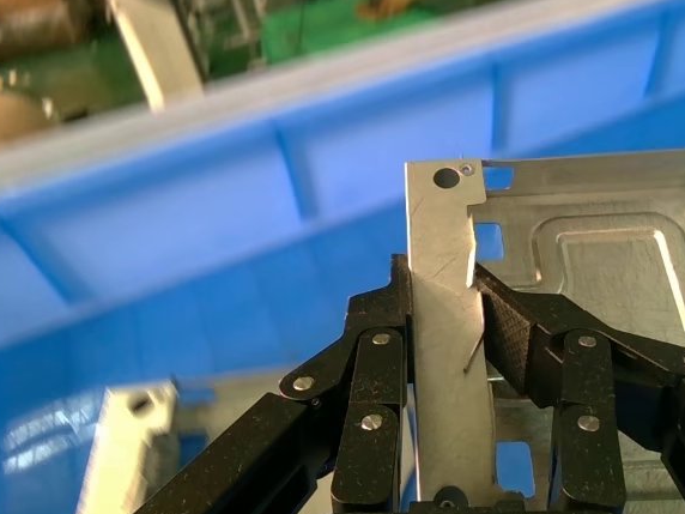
Q: the depth at the spot at x=472, y=362 (inches)? Tell me briefly.
A: Looks like 5 inches.
Q: How far is the spot at x=581, y=485 from where the picture was taken (inches)? Tell me briefly.
A: Around 3 inches.
Q: What's the camera's distance to the spot at x=454, y=370 (inches)? Tell me briefly.
A: Around 5 inches.
